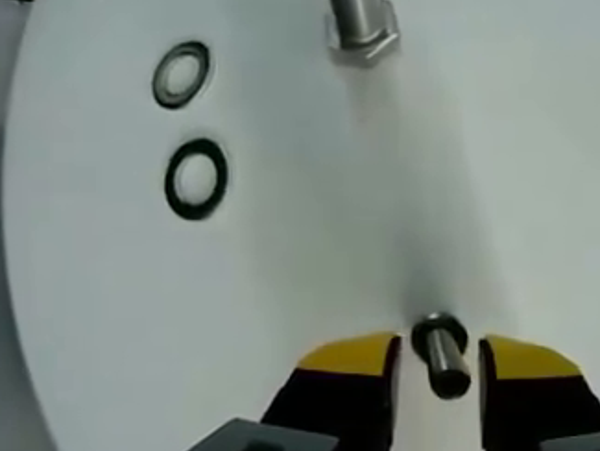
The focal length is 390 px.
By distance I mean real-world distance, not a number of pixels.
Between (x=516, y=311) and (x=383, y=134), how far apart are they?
85mm

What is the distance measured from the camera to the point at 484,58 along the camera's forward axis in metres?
0.137

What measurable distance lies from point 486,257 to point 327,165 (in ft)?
0.230

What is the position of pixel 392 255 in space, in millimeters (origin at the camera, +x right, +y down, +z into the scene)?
(34, 11, 142)

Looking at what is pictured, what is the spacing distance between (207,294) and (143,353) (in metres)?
0.050

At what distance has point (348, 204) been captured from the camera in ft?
0.486

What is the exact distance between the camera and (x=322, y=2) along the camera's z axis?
0.161 m

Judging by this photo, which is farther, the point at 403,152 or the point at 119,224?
the point at 119,224

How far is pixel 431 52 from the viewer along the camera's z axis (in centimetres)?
14.4

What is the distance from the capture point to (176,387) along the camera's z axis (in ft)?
0.538

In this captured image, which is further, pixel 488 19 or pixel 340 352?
pixel 488 19

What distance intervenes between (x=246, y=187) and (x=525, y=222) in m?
0.111

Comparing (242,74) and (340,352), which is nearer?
(340,352)

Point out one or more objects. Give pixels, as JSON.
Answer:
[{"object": "small bolt", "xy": [440, 355]}]

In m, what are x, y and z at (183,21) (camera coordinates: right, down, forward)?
(-0.069, -0.102, 0.183)

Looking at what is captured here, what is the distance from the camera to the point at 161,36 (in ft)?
0.613

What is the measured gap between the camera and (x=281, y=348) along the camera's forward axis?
0.151 m

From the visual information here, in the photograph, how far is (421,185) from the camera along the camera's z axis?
0.461ft
